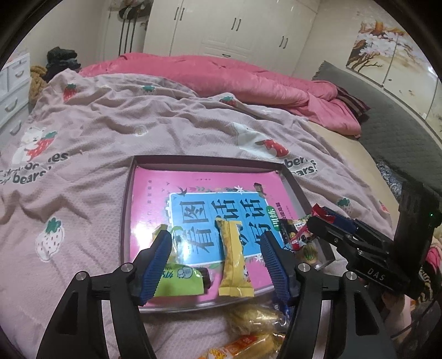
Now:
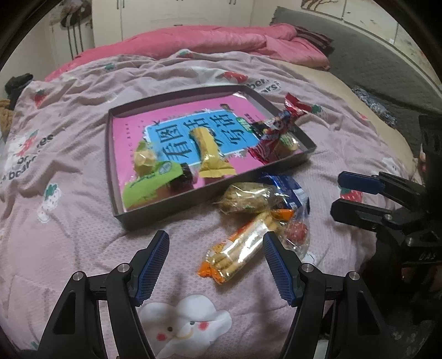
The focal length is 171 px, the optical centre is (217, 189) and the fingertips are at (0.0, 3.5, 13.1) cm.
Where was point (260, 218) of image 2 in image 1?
[262, 337]
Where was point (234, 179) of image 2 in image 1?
[250, 300]
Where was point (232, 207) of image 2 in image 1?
[241, 328]
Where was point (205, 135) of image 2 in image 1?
[233, 233]
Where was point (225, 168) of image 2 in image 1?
[245, 288]
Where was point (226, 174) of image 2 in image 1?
[245, 295]
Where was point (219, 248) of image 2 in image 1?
[219, 356]
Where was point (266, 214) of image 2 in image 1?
[268, 336]
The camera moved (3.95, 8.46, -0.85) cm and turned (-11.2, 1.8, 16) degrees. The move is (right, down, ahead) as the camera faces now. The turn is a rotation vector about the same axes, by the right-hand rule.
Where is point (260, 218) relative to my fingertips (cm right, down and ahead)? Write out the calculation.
In image 1: (262, 337)
Lens distortion: too large to triangulate
Depth ≈ 16.1 cm
Right of the camera = (x − centre x) × depth / focal length = (260 − 217) × 16.1 / 171 = 4.0 cm
Down from the camera = (y − centre y) × depth / focal length = (218 − 189) × 16.1 / 171 = 2.7 cm
Offset = (right, down, depth) − fingertips = (4.0, 2.7, 16.1) − (0.0, 3.5, 13.1) = (4.0, -0.8, 3.0) cm
Is that point where the fingertips would close? no
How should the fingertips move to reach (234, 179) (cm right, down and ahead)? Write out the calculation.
In image 1: (250, 300)
Lens distortion: too large to triangulate
Depth ≈ 18.7 cm
Right of the camera = (x − centre x) × depth / focal length = (234 − 217) × 18.7 / 171 = 1.9 cm
Down from the camera = (y − centre y) × depth / focal length = (179 − 189) × 18.7 / 171 = -1.1 cm
Offset = (right, down, depth) − fingertips = (1.9, -1.1, 18.7) − (0.0, 3.5, 13.1) = (1.9, -4.6, 5.6) cm
Is that point where the fingertips would close? no
